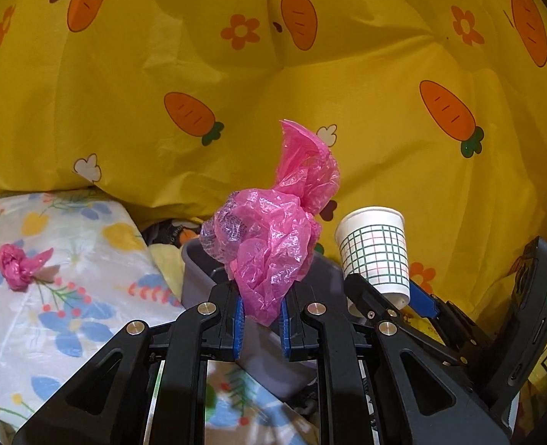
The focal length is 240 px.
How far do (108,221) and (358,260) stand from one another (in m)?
0.388

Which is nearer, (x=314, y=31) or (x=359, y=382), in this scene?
(x=359, y=382)

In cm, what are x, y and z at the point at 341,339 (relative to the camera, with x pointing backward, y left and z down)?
(-6.4, -2.2, 3.7)

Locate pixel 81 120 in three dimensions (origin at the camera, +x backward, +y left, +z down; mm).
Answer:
(-249, 305, -157)

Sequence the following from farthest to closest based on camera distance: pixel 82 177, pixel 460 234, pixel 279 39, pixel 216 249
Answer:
pixel 279 39
pixel 460 234
pixel 82 177
pixel 216 249

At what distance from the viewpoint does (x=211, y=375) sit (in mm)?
211

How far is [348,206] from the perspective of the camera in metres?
0.474

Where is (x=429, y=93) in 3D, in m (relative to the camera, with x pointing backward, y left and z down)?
(-0.314, -0.297, -0.234)

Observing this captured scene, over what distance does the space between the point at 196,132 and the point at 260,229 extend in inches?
18.10

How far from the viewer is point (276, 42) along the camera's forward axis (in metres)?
0.411

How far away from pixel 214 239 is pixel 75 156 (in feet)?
1.140

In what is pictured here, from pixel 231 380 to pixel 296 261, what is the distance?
0.669 feet

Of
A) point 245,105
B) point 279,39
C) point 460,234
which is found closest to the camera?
point 460,234

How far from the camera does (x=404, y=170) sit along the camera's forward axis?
1.260ft

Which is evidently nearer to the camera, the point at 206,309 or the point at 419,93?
the point at 206,309

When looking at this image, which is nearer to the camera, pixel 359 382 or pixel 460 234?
pixel 359 382

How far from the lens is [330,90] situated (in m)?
0.432

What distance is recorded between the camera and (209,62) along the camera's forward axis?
15.57 inches

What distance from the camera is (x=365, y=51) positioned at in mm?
350

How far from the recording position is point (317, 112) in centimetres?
45.9

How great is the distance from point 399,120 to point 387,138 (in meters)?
0.044

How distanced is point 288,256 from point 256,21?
48.7 cm

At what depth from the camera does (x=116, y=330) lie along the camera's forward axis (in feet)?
0.673
